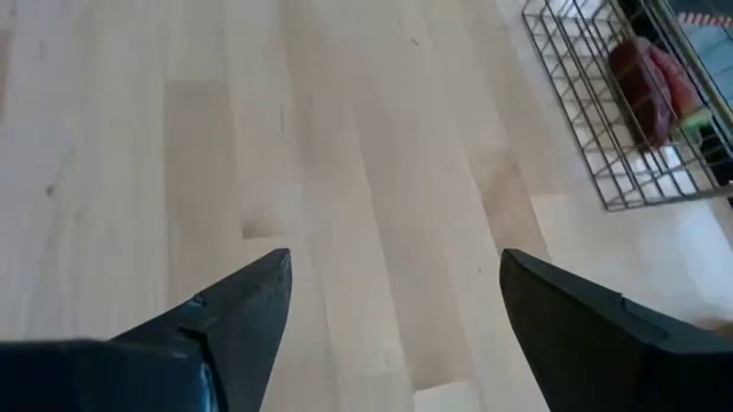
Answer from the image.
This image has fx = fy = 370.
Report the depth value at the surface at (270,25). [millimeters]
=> Close to 321 millimeters.
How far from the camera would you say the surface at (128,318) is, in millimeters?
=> Roughly 216 millimeters from the viewpoint.
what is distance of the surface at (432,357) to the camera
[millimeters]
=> Approximately 249 millimeters.
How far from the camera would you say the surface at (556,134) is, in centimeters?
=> Around 35.2 centimeters.
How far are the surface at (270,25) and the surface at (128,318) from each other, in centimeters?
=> The distance is about 25.2 centimeters.
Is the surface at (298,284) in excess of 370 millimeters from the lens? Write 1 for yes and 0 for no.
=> 0
